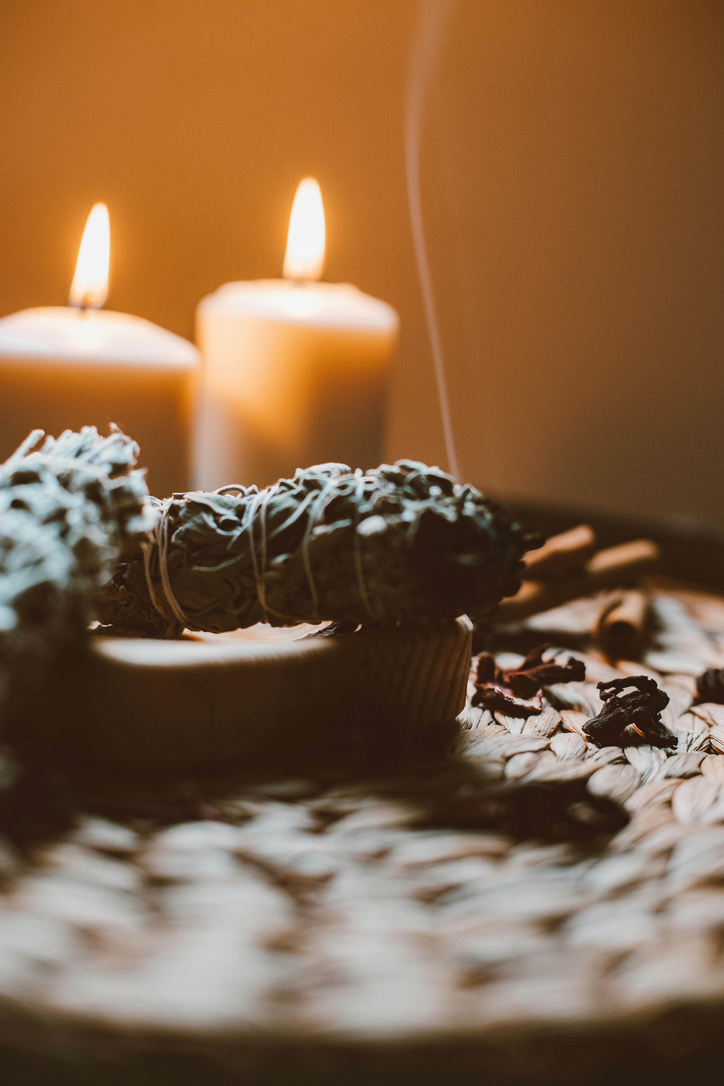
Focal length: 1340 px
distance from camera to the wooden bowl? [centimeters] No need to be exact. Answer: 31 centimetres.
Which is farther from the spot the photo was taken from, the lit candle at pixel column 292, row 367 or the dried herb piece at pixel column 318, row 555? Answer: The lit candle.
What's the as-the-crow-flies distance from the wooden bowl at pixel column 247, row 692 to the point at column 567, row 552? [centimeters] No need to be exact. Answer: 20 centimetres.
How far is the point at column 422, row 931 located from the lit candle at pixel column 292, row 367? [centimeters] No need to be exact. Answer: 19 centimetres.
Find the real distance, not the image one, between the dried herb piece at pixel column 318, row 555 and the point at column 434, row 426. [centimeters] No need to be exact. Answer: 26 centimetres.
